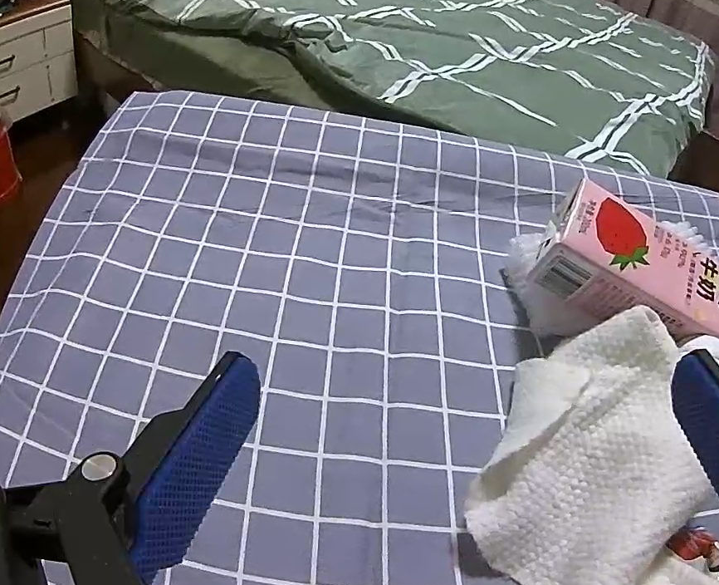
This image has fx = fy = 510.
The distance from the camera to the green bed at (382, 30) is 103.9 centimetres.
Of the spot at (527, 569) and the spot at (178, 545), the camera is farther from the spot at (527, 569).
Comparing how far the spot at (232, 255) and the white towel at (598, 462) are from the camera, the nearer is the white towel at (598, 462).
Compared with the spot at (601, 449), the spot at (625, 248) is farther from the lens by 5.1 centimetres.
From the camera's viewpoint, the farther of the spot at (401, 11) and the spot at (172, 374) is the spot at (401, 11).
